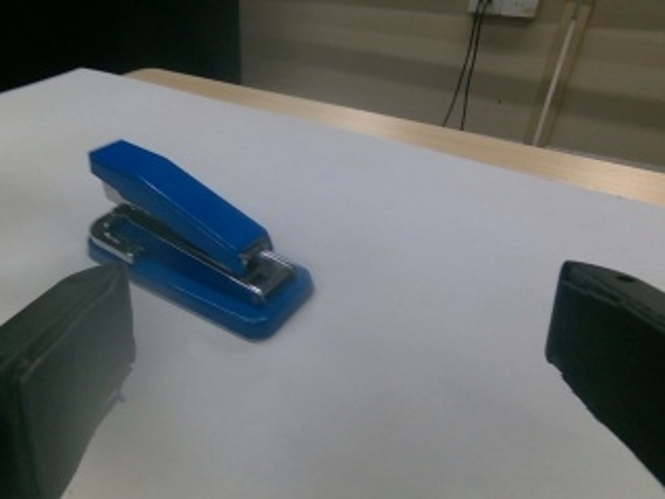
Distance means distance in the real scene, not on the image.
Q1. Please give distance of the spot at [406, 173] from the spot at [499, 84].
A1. About 119 cm apart.

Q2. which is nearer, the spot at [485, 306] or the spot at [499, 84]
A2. The spot at [485, 306] is nearer the lens.

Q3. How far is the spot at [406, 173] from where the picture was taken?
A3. 34 cm, roughly.

